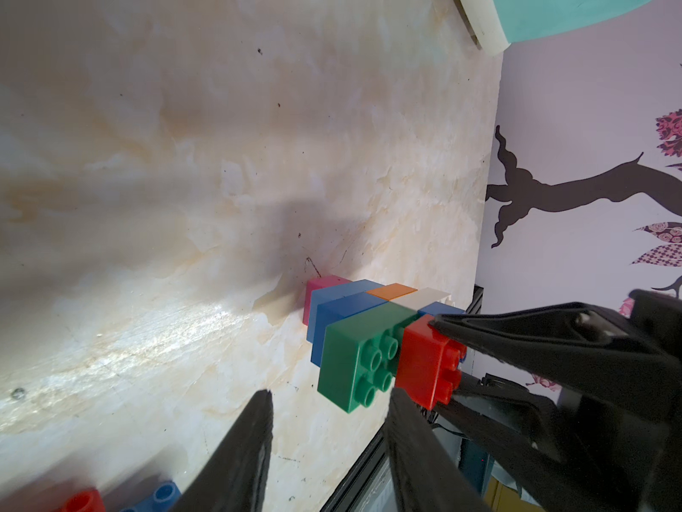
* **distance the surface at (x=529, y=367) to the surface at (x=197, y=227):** 0.157 m
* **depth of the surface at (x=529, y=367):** 0.125 m
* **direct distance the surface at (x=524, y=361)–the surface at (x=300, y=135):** 0.157 m
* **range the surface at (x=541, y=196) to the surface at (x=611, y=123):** 0.150 m
